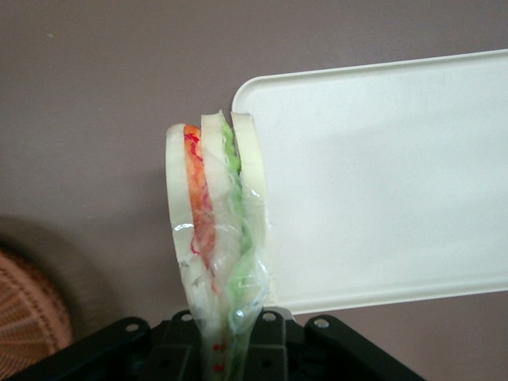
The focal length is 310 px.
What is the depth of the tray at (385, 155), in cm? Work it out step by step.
True size ≈ 26.9 cm
Edge pixels: (368, 66), (394, 301)
Size in the image = √((394 − 368)² + (301 − 66)²) = 236 px
Distance = focal length × true size ÷ size in the image = 310 × 26.9 ÷ 236 = 35.3 cm
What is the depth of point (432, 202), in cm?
34.7
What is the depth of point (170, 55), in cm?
32.5
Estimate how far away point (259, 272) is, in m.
0.124
